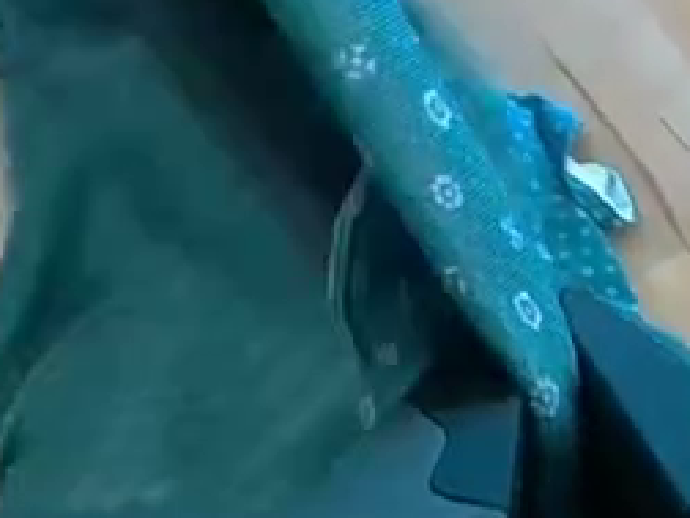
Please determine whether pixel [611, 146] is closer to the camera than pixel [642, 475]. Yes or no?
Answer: no
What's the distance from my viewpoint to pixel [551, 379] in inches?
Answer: 3.1
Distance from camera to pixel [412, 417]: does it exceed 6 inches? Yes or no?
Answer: no
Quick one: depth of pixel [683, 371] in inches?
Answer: 3.1
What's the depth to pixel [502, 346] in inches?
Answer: 3.3
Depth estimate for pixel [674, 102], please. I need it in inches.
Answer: 12.0
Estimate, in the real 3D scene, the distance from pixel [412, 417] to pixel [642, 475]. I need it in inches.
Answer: 0.7
